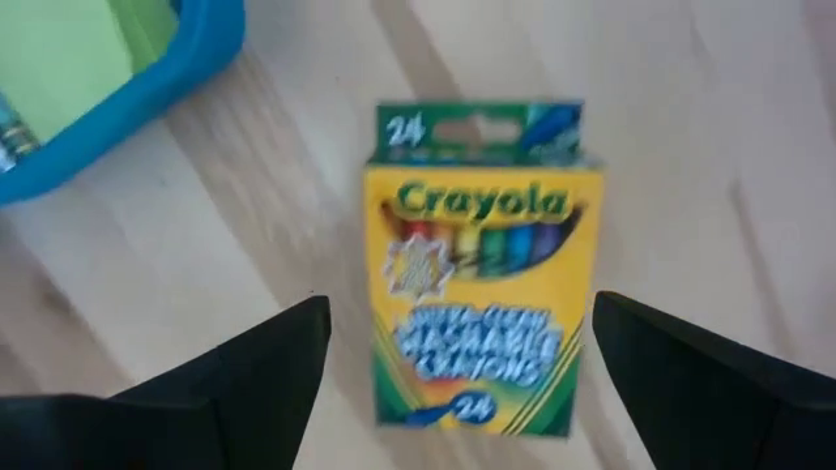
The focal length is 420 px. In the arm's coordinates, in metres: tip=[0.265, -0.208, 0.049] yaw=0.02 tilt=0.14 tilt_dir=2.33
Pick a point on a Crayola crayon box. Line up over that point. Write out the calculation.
Crayola crayon box: at (477, 266)
Spot straight below the gripper: (461, 290)
Offset right in the picture ≈ 0.004 m
Offset up in the picture ≈ 0.007 m
Picture right, in the arm's axes = (cos(yaw), sin(yaw)) = (cos(0.02), sin(0.02)) = (1.000, 0.020)
Picture up, in the arm's axes = (-sin(yaw), cos(yaw)) = (-0.020, 1.000)
Move = offset right · picture right + offset up · picture up = 0.004 · (1.000, 0.020) + 0.007 · (-0.020, 1.000) = (0.004, 0.007) m
Goal = tip + move = (0.265, -0.208) + (0.004, 0.007) = (0.269, -0.201) m
Length of the move = √(0.004² + 0.007²) = 0.008 m
Lined up to begin with (within 0.02 m)? 0.008 < 0.02, so yes
